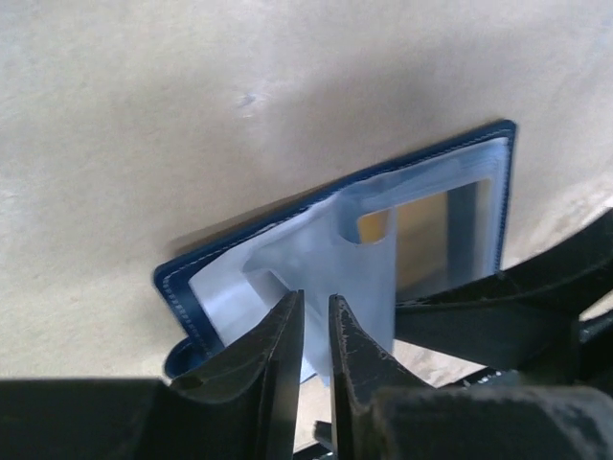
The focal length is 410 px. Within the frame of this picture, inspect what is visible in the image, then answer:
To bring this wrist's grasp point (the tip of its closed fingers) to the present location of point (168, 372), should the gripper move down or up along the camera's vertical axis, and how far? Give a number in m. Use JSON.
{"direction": "down", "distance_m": 0.038}

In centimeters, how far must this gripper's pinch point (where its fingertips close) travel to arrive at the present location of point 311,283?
3.0

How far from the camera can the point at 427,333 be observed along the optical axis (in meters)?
0.181

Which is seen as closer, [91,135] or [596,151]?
[91,135]

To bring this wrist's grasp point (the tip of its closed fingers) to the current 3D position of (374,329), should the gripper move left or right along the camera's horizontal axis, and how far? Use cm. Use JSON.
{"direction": "right", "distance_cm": 2.7}

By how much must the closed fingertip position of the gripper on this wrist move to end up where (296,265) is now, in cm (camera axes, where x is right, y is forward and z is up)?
(-0.7, 2.6, 1.0)

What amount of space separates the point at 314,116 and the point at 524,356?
13.4 centimetres

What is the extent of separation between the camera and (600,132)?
0.195 meters

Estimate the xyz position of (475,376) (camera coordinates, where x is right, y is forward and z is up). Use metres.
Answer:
(0.129, 0.304, -0.112)

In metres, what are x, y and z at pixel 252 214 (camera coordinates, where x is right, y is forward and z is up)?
(-0.020, 0.158, 0.006)

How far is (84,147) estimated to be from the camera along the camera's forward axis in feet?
0.415

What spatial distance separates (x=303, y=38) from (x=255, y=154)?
0.134 ft

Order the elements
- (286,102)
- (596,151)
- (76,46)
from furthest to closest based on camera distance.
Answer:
(596,151), (286,102), (76,46)

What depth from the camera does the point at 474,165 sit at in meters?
0.177

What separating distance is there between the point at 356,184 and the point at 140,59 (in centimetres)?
8.6

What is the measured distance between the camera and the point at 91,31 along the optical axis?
0.364 ft

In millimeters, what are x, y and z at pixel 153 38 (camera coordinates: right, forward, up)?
(-42, 116, 52)

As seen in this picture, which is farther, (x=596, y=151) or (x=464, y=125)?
(x=596, y=151)

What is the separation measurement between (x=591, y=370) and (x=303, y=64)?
0.472 ft

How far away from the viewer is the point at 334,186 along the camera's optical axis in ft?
0.534

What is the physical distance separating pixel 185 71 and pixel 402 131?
0.081 m

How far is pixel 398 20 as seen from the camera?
5.27 inches

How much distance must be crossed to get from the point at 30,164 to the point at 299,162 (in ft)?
0.270

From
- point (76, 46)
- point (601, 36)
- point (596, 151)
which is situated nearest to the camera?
point (76, 46)

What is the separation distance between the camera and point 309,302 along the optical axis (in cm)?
18.1

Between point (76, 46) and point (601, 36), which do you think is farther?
point (601, 36)

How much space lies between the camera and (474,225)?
0.663ft
